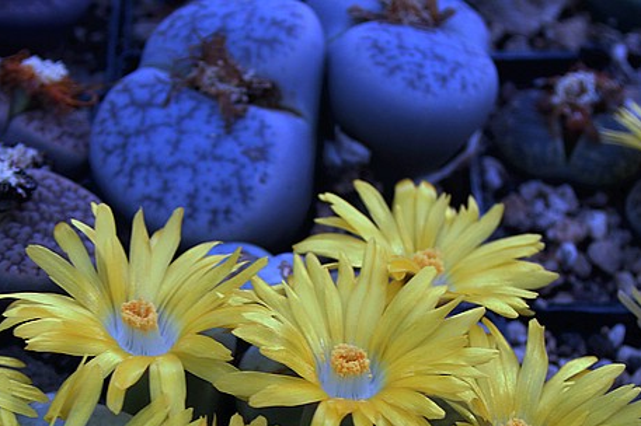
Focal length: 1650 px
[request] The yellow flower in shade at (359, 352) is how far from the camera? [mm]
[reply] approximately 196 millimeters
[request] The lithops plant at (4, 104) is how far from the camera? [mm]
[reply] approximately 253 millimeters
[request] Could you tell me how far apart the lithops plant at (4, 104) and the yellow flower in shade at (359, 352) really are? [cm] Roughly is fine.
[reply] approximately 9 centimeters
